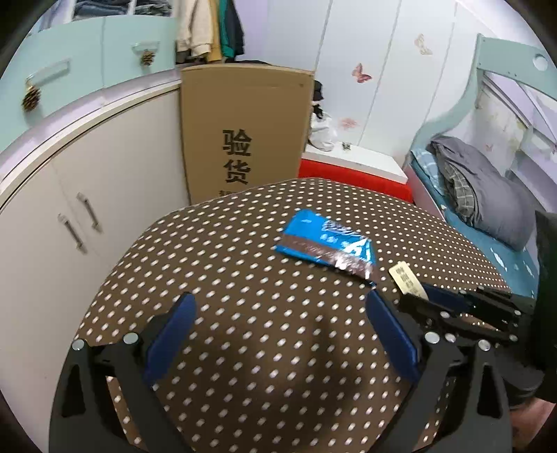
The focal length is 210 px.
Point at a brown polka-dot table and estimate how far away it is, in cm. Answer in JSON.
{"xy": [244, 278], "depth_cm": 16.8}
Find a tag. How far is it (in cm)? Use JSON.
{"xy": [407, 280], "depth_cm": 17.3}
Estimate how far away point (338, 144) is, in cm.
125.2
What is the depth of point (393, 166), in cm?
117.4
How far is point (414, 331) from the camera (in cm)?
7.0
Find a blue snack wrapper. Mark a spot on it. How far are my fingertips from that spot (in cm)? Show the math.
Where the fingertips would meet: pixel (279, 288), depth ~ 13.1 cm
Blue snack wrapper: pixel (327, 244), depth ~ 18.5 cm
Forward = object depth - fingertip depth = 18.5 - 13.1 = 5.4 cm
Right of the fingertips ~ 4.2 cm
Down from the fingertips ~ -2.5 cm
Straight-line distance = sqrt(forward**2 + right**2 + down**2) = sqrt(5.4**2 + 4.2**2 + (-2.5)**2) = 7.3 cm
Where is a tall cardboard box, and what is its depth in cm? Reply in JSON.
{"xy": [244, 132], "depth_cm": 66.6}
